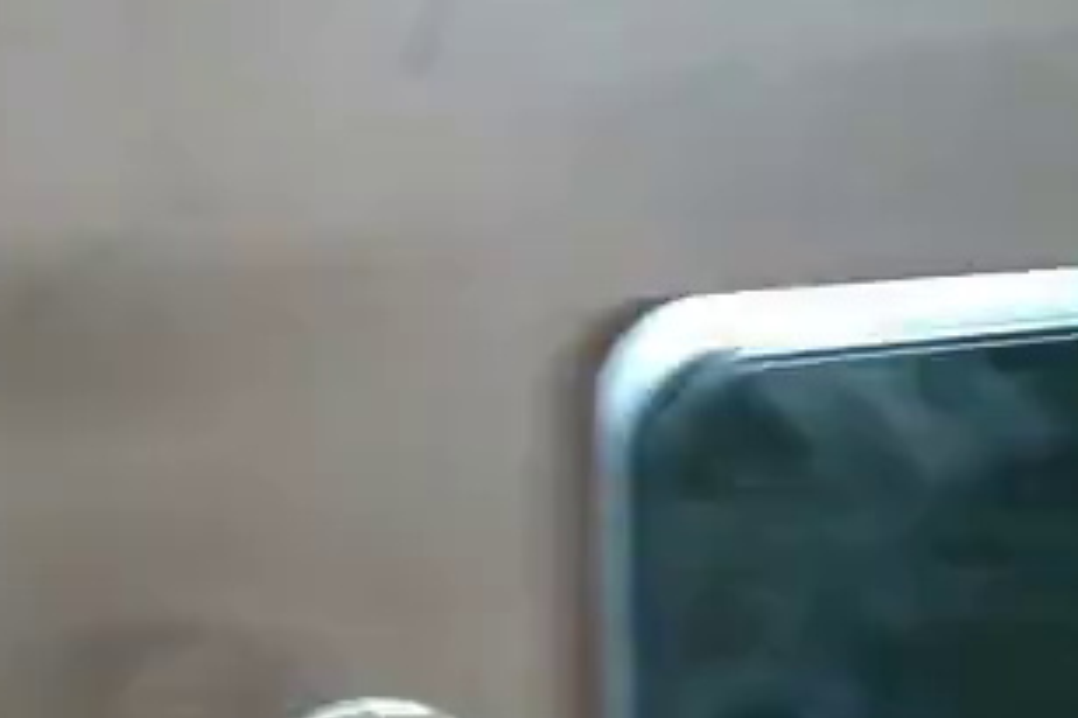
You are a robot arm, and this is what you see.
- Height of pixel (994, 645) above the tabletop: 3 centimeters
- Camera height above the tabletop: 26 centimeters
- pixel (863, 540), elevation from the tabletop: 3 centimeters
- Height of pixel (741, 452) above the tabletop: 3 centimeters
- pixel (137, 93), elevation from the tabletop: 0 centimeters
